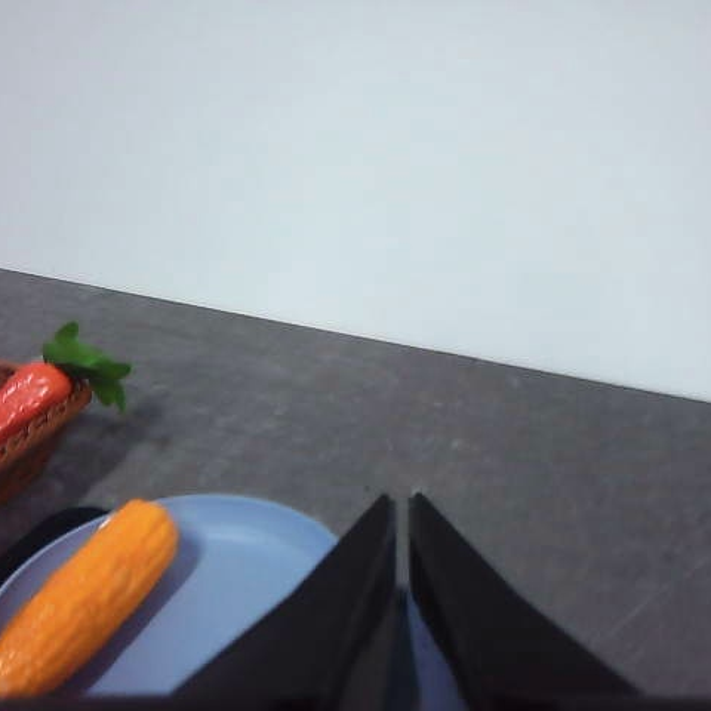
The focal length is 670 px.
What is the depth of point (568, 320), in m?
0.729
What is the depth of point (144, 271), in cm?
84.7
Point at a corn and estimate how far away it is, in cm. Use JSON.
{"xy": [79, 597], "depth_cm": 34.0}
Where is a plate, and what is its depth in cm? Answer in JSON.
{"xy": [230, 594], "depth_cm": 40.7}
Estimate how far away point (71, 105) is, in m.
0.783
